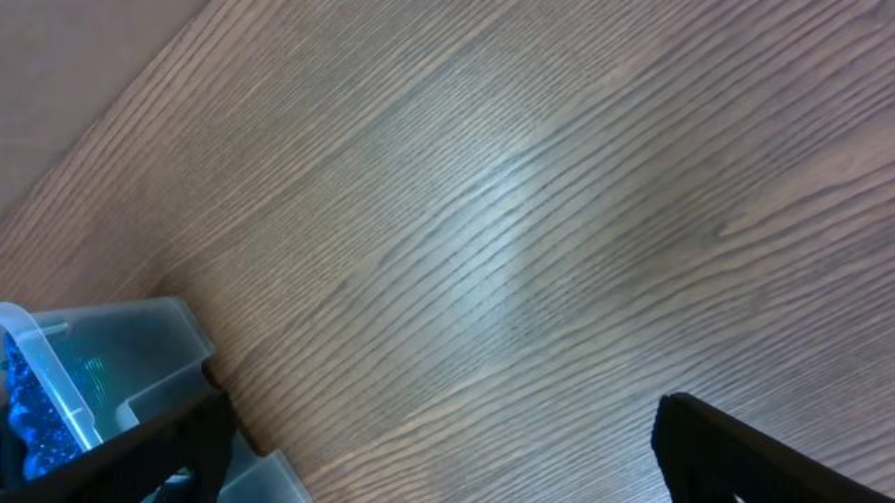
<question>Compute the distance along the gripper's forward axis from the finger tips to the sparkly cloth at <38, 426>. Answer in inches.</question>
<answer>around 6.0 in</answer>
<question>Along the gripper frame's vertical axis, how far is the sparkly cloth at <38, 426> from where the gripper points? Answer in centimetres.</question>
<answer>16.3 cm down</answer>
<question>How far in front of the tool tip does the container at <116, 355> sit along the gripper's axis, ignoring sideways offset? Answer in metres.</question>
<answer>around 0.195 m</answer>
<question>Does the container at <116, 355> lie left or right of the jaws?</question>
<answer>left</answer>
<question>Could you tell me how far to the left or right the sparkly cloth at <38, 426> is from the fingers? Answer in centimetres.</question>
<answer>27.4 cm to the left</answer>
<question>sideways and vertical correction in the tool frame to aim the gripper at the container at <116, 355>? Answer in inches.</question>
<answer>9.5 in to the left, 5.4 in down</answer>
